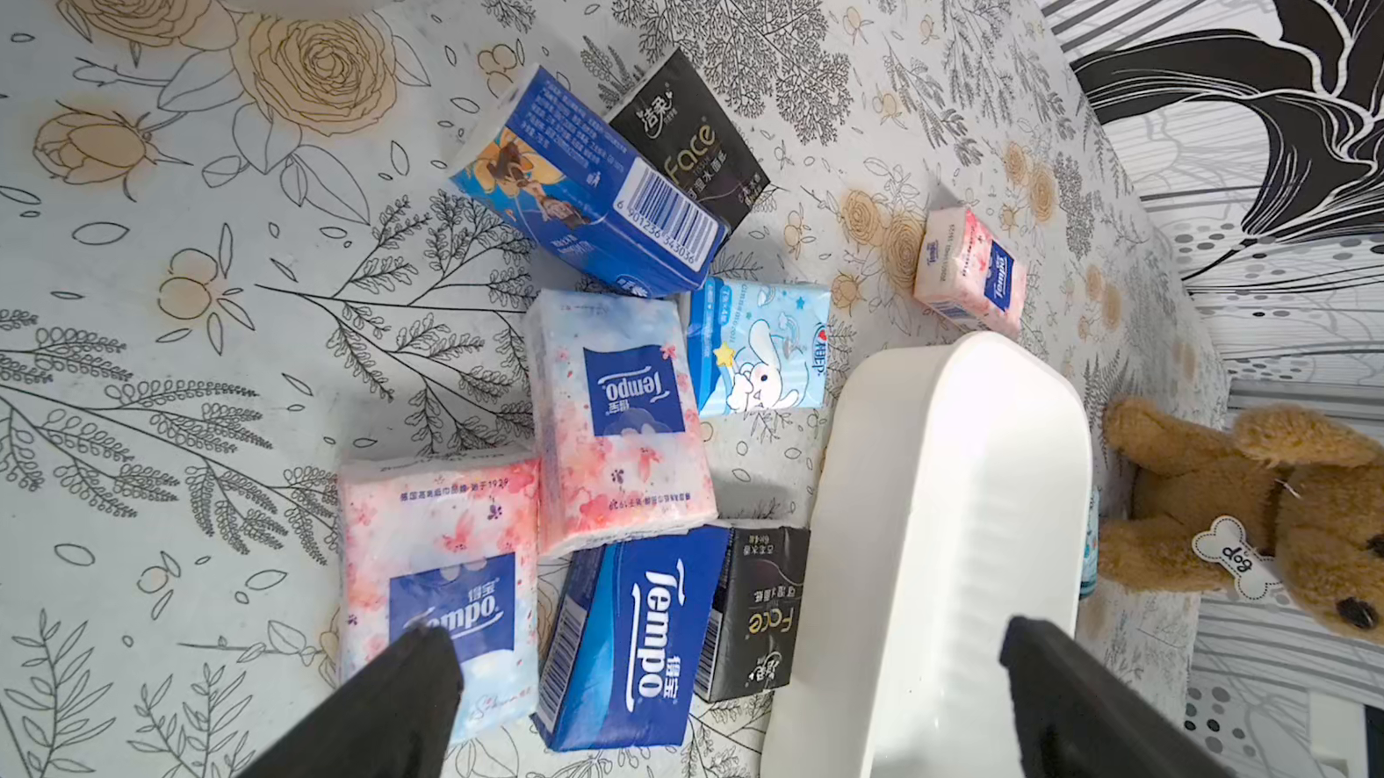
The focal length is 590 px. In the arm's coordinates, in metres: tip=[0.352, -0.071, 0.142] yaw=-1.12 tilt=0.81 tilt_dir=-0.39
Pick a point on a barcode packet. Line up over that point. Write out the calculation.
Barcode packet: at (552, 168)
Spot straight below the gripper: (505, 506)
Gap right in the picture: about 0.005 m
Gap up in the picture: about 0.090 m
Picture right, in the arm's axes = (cos(yaw), sin(yaw)) = (cos(-1.12), sin(-1.12)) = (0.436, -0.900)
Picture up, in the arm's axes = (-sin(yaw), cos(yaw)) = (0.900, 0.436)
Move = gap right * picture right + gap up * picture up = 0.005 * (0.436, -0.900) + 0.090 * (0.900, 0.436) = (0.083, 0.035) m
Goal = tip + move = (0.352, -0.071) + (0.083, 0.035) = (0.435, -0.036) m
Distance to move = sqrt(0.083^2 + 0.035^2) = 0.090 m
Already lined up (within 0.02 m)? 0.090 >= 0.02, so no
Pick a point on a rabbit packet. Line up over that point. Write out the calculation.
Rabbit packet: at (757, 328)
Spot straight below the gripper: (505, 506)
Gap right in the picture: about 0.098 m
Gap up in the picture: about 0.049 m
Picture right, in the arm's axes = (cos(yaw), sin(yaw)) = (cos(-1.12), sin(-1.12)) = (0.436, -0.900)
Picture up, in the arm's axes = (-sin(yaw), cos(yaw)) = (0.900, 0.436)
Move = gap right * picture right + gap up * picture up = 0.098 * (0.436, -0.900) + 0.049 * (0.900, 0.436) = (0.087, -0.067) m
Goal = tip + move = (0.352, -0.071) + (0.087, -0.067) = (0.439, -0.138) m
Distance to move = sqrt(0.087^2 + (-0.067)^2) = 0.110 m
Already lined up (within 0.02 m)? 0.110 >= 0.02, so no
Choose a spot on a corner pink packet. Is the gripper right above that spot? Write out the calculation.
Corner pink packet: at (616, 424)
Spot straight below the gripper: (505, 506)
Gap right in the picture: about 0.029 m
Gap up in the picture: about 0.021 m
Picture right, in the arm's axes = (cos(yaw), sin(yaw)) = (cos(-1.12), sin(-1.12)) = (0.436, -0.900)
Picture up, in the arm's axes = (-sin(yaw), cos(yaw)) = (0.900, 0.436)
Move = gap right * picture right + gap up * picture up = 0.029 * (0.436, -0.900) + 0.021 * (0.900, 0.436) = (0.032, -0.017) m
Goal = tip + move = (0.352, -0.071) + (0.032, -0.017) = (0.384, -0.088) m
Distance to move = sqrt(0.032^2 + (-0.017)^2) = 0.036 m
Lined up (within 0.02 m)? 0.036 >= 0.02, so no
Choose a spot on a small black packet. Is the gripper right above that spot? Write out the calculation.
Small black packet: at (669, 120)
Spot straight below the gripper: (505, 506)
Gap right in the picture: about 0.058 m
Gap up in the picture: about 0.121 m
Picture right, in the arm's axes = (cos(yaw), sin(yaw)) = (cos(-1.12), sin(-1.12)) = (0.436, -0.900)
Picture up, in the arm's axes = (-sin(yaw), cos(yaw)) = (0.900, 0.436)
Move = gap right * picture right + gap up * picture up = 0.058 * (0.436, -0.900) + 0.121 * (0.900, 0.436) = (0.134, 0.001) m
Goal = tip + move = (0.352, -0.071) + (0.134, 0.001) = (0.486, -0.070) m
Distance to move = sqrt(0.134^2 + 0.001^2) = 0.134 m
Lined up (within 0.02 m)? 0.134 >= 0.02, so no
